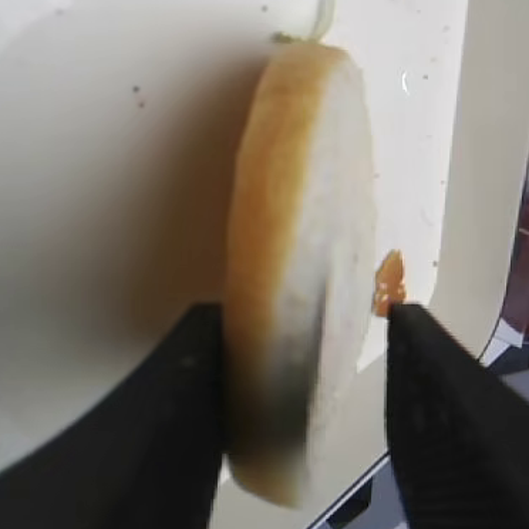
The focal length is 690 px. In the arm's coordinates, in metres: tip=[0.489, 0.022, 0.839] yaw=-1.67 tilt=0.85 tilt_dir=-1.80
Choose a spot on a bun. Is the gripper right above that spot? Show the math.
Bun: at (295, 268)
Spot straight below the gripper: (135, 255)
Gap right in the image ≈ -0.005 m (as if seen from straight overhead; perspective puts the point's pixel right of the landing spot)
Gap up in the image ≈ 0.021 m
Image right, in the arm's axes = (cos(yaw), sin(yaw)) = (cos(-1.67), sin(-1.67)) = (-0.099, -0.995)
Image up, in the arm's axes = (-sin(yaw), cos(yaw)) = (0.995, -0.099)
Move = gap right × image right + gap up × image up = -0.005 × (-0.099, -0.995) + 0.021 × (0.995, -0.099) = (0.021, 0.003) m
New position = tip + move = (0.489, 0.022) + (0.021, 0.003) = (0.510, 0.025) m
Distance to move = √(0.021² + 0.003²) = 0.021 m
Lined up (within 0.02 m)? 0.021 ≥ 0.02, so no
